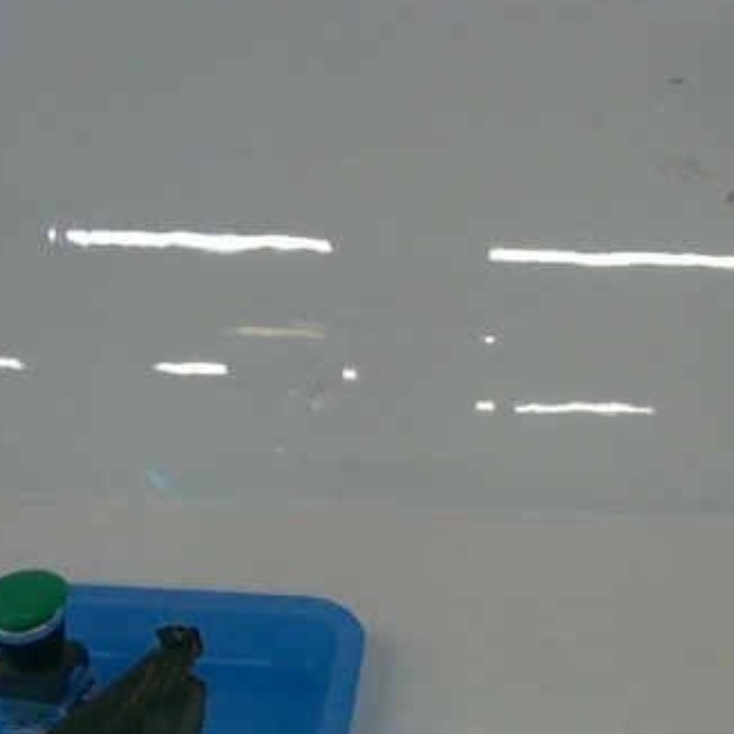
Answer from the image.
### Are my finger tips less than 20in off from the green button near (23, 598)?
Yes

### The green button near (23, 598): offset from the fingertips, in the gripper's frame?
8.5in left, 6.9in down, 9.2in forward

